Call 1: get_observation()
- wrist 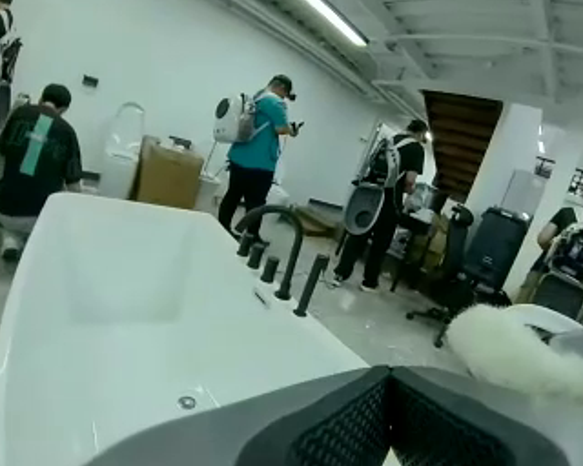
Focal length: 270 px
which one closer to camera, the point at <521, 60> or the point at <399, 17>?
The point at <521, 60>
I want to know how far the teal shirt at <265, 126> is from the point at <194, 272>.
1.53 metres
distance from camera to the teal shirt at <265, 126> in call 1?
2.37 metres
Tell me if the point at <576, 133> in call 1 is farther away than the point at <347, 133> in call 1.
Nope
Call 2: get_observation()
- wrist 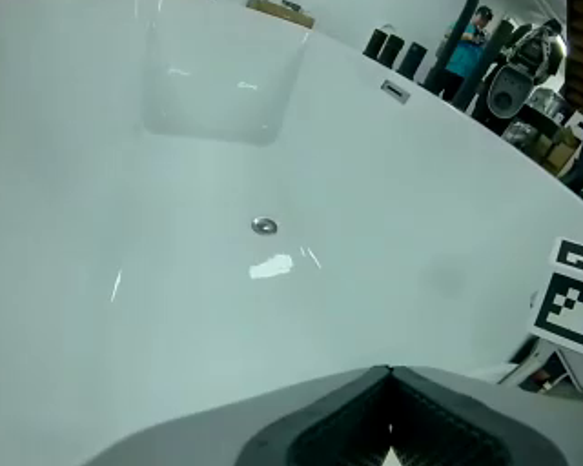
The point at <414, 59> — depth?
0.53 metres
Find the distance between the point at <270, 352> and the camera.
0.48 metres
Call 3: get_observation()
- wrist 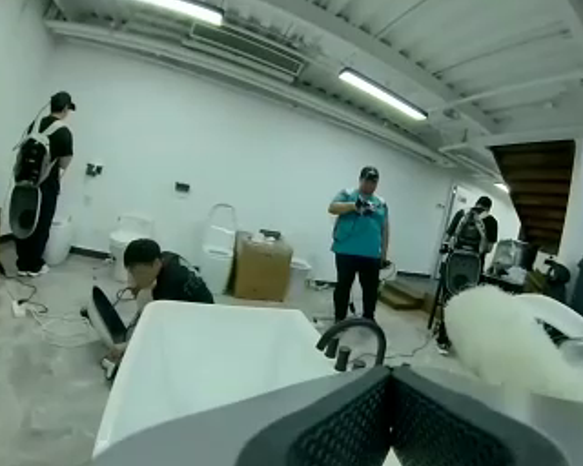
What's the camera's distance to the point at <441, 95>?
2.50 metres
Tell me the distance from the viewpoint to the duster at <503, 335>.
0.15 metres
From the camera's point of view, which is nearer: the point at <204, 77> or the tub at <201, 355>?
The tub at <201, 355>
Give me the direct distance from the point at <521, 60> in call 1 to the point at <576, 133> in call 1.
0.98 metres
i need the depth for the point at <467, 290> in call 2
0.36 metres
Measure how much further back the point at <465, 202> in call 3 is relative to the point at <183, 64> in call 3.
1.53 metres
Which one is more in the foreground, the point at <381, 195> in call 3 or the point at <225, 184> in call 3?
The point at <225, 184> in call 3
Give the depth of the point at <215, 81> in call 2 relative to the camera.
0.96 metres
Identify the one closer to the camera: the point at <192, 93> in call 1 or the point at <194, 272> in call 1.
The point at <194, 272> in call 1
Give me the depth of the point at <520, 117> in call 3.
2.48 metres
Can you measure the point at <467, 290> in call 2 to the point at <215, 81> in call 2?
1.03 metres
